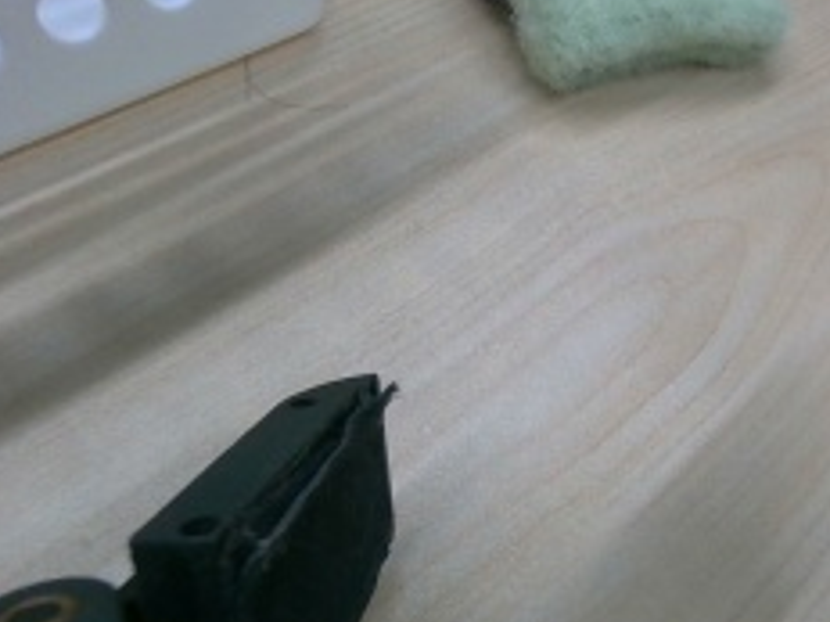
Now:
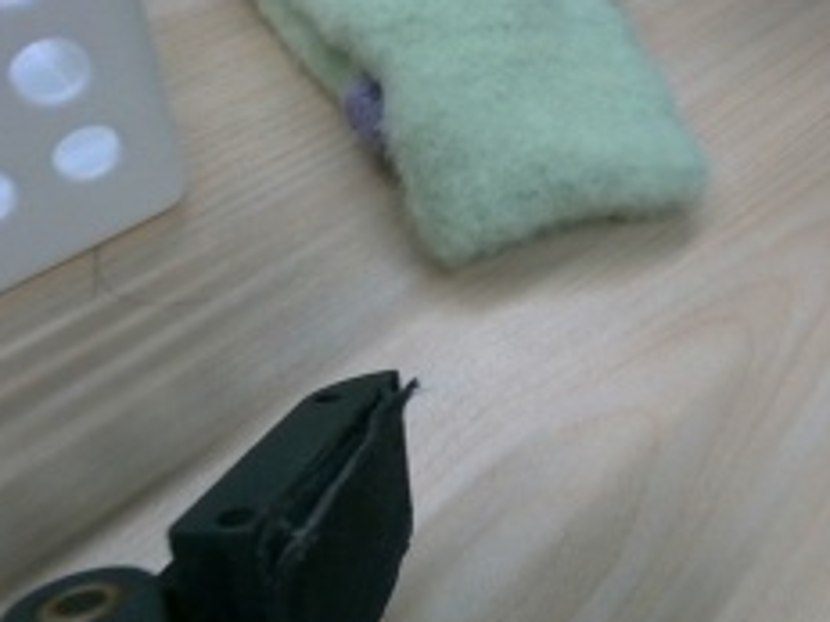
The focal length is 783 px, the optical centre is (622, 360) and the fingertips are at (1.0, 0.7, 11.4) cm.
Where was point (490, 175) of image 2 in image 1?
out of view
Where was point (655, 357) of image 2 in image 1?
[738, 181]
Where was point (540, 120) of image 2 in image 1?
out of view
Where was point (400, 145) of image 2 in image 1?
out of view
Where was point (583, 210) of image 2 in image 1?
[679, 39]
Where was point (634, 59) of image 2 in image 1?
out of view
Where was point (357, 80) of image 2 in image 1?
out of view
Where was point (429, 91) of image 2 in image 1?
out of view
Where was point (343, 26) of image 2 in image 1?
out of view
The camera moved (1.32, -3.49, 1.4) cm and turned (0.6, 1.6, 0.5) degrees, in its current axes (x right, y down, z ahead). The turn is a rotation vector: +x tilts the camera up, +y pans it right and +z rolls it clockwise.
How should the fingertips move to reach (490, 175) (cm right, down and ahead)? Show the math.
Match in image 1: out of view, so can't triangulate
Depth by eye ≈ 13.3 cm
Right of the camera = (x - centre x) * depth / focal length = (490 - 622) * 13.3 / 783 = -2.2 cm
Down from the camera = (y - centre y) * depth / focal length = (175 - 360) * 13.3 / 783 = -3.1 cm
From the fingertips = (right, down, depth) - fingertips = (-2.2, -3.1, 13.3) - (1.0, 0.7, 11.4) = (-3.2, -3.8, 1.9) cm
Would closing now pinch that exact spot? no
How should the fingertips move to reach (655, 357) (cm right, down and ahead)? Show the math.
Match in image 1: (738, 181)
Lens distortion: small
With the camera's turn undone = (738, 181) rotated by (-0.6, -1.6, -0.5) degrees = (714, 189)
Parallax in y = 189 - 357 = -168 px
Pixels from centre = 189 - 360 = -171 px
Depth = (focal length * move down - pixels from centre * move ahead) / parallax = (783 * (-3.49) - (-171) * 1.4) / (-168) = (-2732.67 - (-239.4)) / (-168) = -2493.27 / (-168) = 14.8 cm
Right of the camera = (x - centre x) * depth / focal length = (655 - 622) * 14.8 / 783 = 0.6 cm
Down from the camera = (y - centre y) * depth / focal length = (357 - 360) * 14.8 / 783 = -0.1 cm
From the fingertips = (right, down, depth) - fingertips = (0.6, -0.1, 14.8) - (1.0, 0.7, 11.4) = (-0.4, -0.8, 3.4) cm
Would closing now pinch that exact spot? no
